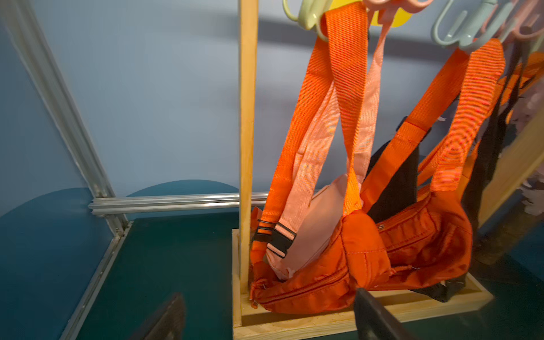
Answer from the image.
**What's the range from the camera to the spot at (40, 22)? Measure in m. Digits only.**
0.322

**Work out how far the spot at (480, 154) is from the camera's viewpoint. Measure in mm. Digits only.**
291

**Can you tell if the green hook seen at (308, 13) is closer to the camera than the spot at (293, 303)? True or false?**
True.

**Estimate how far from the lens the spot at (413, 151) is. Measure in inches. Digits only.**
13.3

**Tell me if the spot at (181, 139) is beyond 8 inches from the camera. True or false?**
True.

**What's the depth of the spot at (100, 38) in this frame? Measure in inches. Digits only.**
13.7

